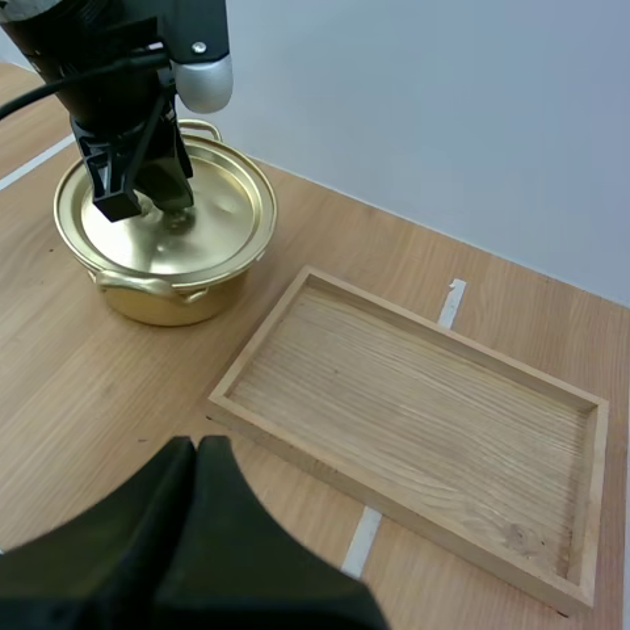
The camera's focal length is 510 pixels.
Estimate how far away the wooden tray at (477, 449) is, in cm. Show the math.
Actual span ≈ 25.7 cm
Edge pixels: (260, 330), (599, 515)
Span in pixels = √((599 - 260)² + (515 - 330)²) = 386 px
Distance from the camera = focal length × actual span / span in pixels = 510 × 25.7 / 386 = 34.0 cm
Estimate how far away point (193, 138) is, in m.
0.443
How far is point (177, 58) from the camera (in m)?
0.245
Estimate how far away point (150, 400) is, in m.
0.373
